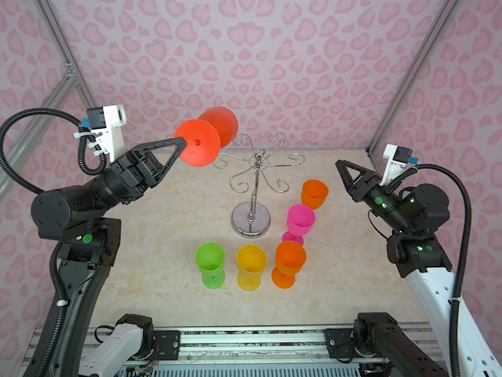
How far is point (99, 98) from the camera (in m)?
1.054
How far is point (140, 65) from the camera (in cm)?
95.8
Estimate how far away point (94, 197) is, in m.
0.405
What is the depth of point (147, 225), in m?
0.998
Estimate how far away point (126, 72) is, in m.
0.976
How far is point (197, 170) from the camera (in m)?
1.159
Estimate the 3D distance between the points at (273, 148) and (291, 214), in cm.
49.1
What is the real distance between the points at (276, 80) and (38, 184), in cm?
85.8
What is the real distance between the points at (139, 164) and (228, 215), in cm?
62.9
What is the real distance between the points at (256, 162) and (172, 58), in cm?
49.6
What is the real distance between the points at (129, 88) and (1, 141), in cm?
68.9
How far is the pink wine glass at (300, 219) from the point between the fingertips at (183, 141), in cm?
57.8
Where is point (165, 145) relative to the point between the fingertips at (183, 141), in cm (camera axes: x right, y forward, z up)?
-2.8, -0.7, -0.7
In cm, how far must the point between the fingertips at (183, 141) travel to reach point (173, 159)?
3.2
